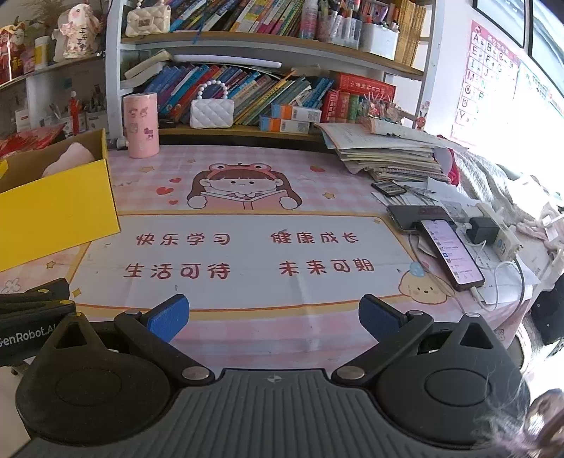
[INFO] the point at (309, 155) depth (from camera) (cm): 69.8
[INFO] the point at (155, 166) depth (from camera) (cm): 55.2
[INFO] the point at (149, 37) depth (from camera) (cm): 50.0
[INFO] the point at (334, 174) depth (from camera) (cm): 61.2
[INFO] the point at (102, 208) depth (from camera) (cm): 31.1
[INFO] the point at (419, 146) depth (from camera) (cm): 55.6
